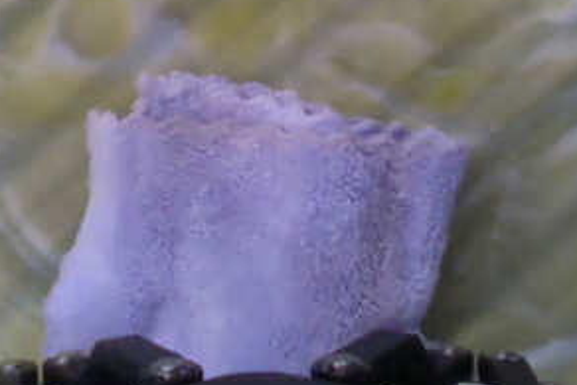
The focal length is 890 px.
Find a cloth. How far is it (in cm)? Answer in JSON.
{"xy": [257, 251], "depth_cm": 30.5}
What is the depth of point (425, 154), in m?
0.307
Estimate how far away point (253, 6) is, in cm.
34.2
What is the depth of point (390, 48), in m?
0.344
